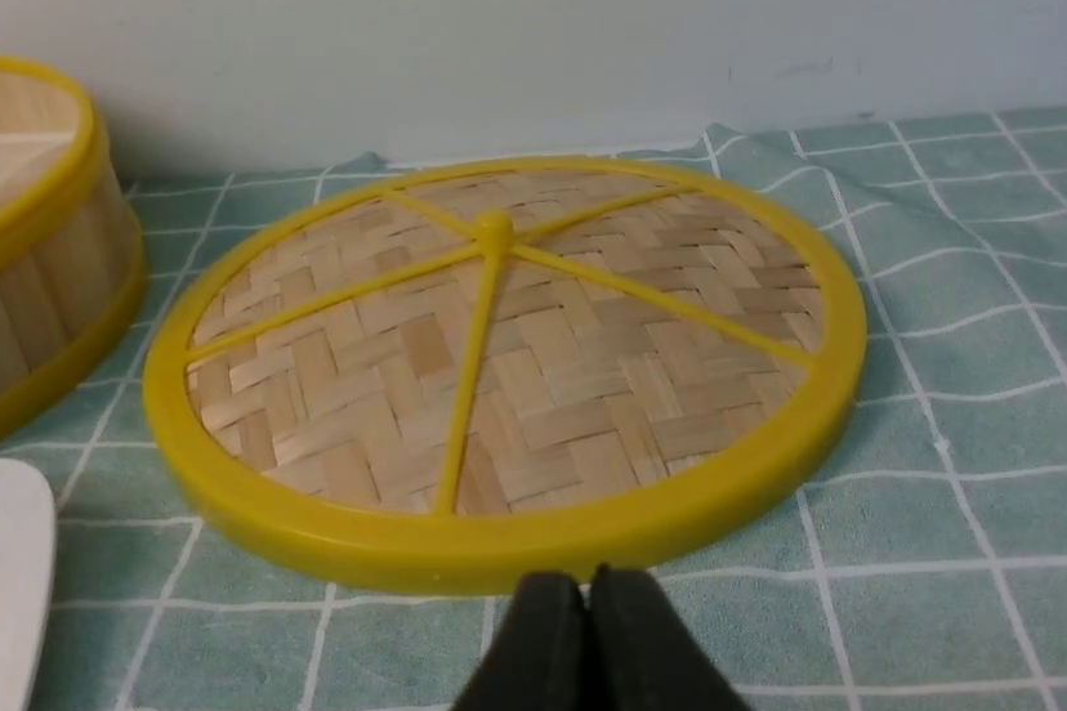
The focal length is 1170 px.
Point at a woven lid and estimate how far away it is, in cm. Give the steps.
Pixel: (496, 360)
Opposite edges: (160, 440), (861, 306)
Apparent size = sqrt((861 - 160)^2 + (440 - 306)^2) = 714 px
Real size ≈ 23.9 cm
Distance from the camera = focal length * real size / apparent size = 1170 * 23.9 / 714 = 39.2 cm
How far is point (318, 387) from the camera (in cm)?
38.6
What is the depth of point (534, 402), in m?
0.36
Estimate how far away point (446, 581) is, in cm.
32.7
